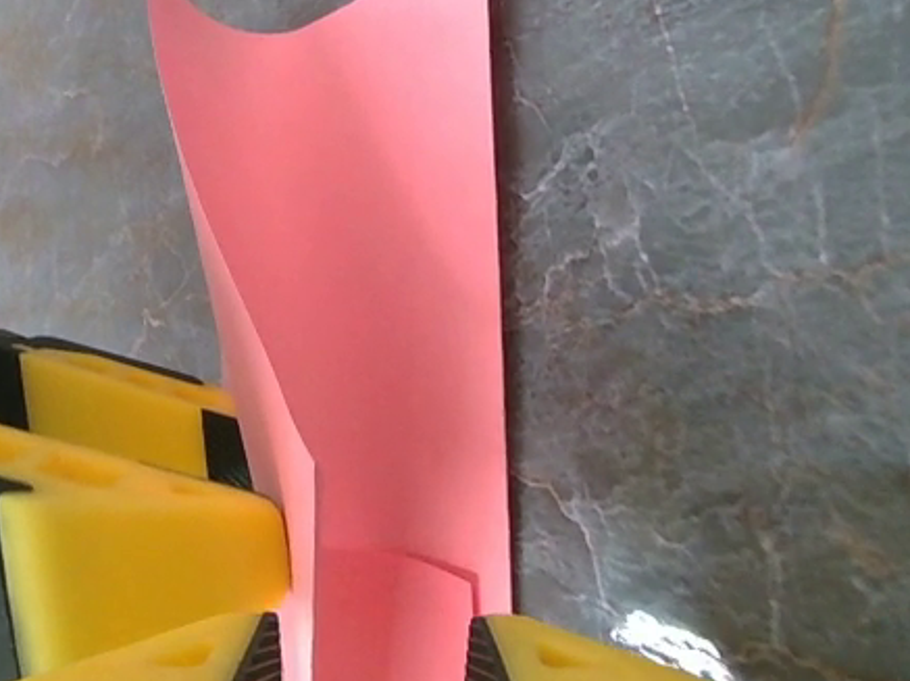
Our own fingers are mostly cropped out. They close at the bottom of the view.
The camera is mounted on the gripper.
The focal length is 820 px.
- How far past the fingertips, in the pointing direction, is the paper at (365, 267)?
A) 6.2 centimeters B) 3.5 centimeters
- A) 6.2 centimeters
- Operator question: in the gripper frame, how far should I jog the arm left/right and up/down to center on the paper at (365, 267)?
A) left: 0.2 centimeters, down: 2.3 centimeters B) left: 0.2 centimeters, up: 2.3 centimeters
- B) left: 0.2 centimeters, up: 2.3 centimeters
